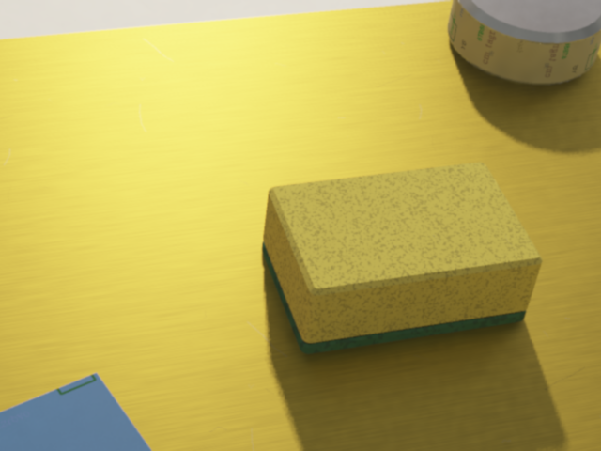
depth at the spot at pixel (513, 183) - 670 millimeters
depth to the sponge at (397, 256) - 566 millimeters
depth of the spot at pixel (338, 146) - 678 millimeters
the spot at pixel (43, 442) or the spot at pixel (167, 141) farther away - The spot at pixel (167, 141)
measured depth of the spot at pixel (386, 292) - 558 millimeters
